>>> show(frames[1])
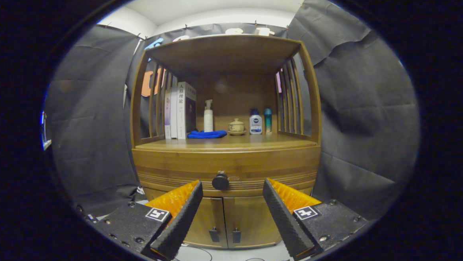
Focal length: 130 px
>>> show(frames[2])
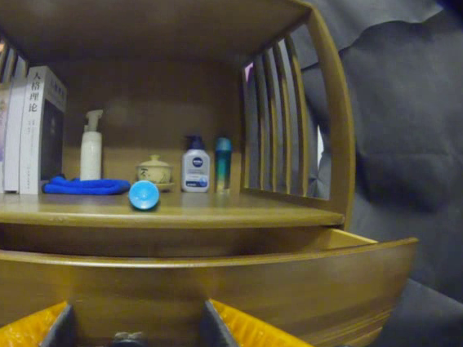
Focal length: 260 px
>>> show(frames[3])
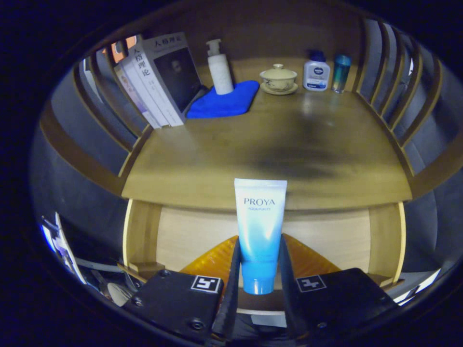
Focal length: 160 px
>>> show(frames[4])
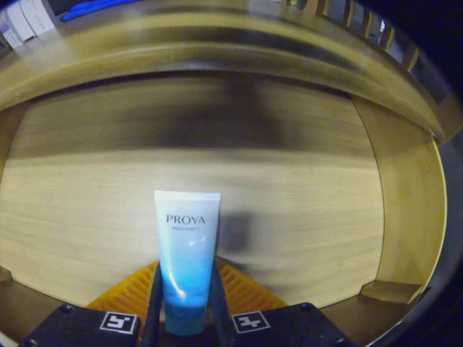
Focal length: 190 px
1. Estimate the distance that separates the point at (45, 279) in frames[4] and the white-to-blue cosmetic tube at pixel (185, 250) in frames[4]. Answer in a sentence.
As the crow flies, the point at (45, 279) in frames[4] to the white-to-blue cosmetic tube at pixel (185, 250) in frames[4] is 167 mm.
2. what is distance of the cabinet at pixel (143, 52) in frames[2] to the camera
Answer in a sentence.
The distance between the camera and the cabinet at pixel (143, 52) in frames[2] comes out to 532 mm.
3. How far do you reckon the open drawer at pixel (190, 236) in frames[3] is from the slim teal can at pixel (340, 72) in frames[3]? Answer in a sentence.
The straight-line distance between the open drawer at pixel (190, 236) in frames[3] and the slim teal can at pixel (340, 72) in frames[3] is 568 mm.
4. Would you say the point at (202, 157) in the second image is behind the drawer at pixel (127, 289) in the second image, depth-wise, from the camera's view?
yes
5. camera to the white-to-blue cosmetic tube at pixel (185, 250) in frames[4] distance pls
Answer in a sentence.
From the lens, the white-to-blue cosmetic tube at pixel (185, 250) in frames[4] is about 105 mm away.
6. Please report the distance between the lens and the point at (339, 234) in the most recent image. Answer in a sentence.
The photo places the point at (339, 234) in the most recent image at a depth of 161 mm.
